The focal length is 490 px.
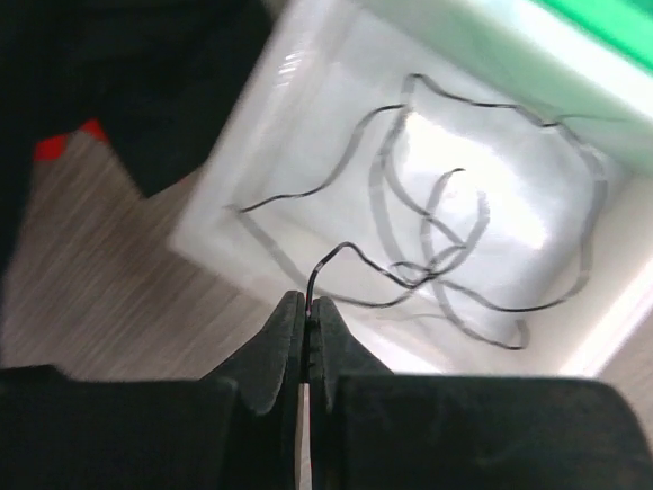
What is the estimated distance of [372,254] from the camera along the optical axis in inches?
9.25

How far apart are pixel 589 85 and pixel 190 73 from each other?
0.484 feet

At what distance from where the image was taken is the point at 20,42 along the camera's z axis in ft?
0.453

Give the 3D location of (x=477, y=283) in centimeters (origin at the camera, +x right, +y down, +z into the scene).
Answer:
(7.3, 1.8, 23.6)

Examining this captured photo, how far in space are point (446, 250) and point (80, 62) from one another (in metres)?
0.177

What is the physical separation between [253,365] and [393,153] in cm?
15.6

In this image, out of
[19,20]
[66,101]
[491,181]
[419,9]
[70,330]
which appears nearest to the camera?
[19,20]

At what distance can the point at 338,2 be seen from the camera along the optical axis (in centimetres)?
14.7

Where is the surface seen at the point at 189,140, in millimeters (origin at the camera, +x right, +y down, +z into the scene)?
(-59, -45, 209)

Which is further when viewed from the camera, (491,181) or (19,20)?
(491,181)

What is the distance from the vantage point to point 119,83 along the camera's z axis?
207 mm

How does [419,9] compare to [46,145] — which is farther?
[46,145]

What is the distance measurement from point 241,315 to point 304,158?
8.8 centimetres

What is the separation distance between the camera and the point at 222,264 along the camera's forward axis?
16.3 centimetres

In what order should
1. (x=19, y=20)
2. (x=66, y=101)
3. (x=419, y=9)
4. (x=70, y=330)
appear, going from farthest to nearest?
(x=70, y=330) → (x=66, y=101) → (x=419, y=9) → (x=19, y=20)

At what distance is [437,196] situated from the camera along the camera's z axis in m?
0.228

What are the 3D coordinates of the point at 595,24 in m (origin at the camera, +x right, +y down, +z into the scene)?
(0.076, -0.062, 0.138)

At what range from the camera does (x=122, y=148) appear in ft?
0.710

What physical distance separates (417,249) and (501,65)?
90mm

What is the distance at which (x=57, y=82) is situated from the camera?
189mm

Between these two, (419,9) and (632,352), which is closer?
(419,9)

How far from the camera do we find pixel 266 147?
164 mm

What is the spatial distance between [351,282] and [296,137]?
0.073m
